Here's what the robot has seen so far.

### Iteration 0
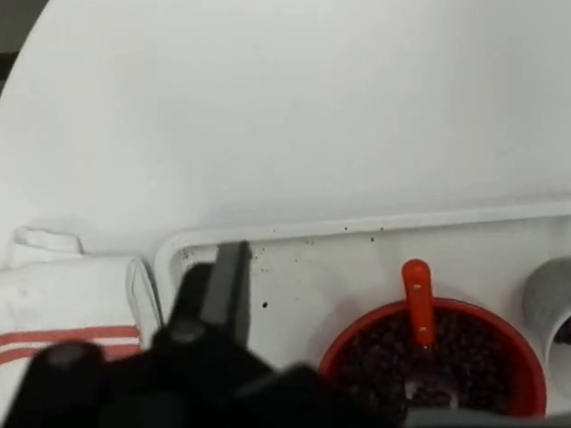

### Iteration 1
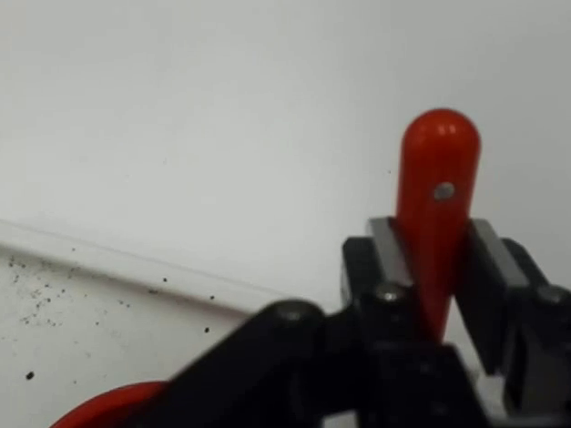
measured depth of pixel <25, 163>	38.6 cm
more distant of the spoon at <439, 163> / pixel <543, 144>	pixel <543, 144>
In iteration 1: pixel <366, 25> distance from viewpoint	35.2 cm
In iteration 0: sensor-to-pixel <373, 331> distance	48.0 cm
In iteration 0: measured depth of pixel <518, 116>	46.4 cm
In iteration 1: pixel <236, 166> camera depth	35.6 cm
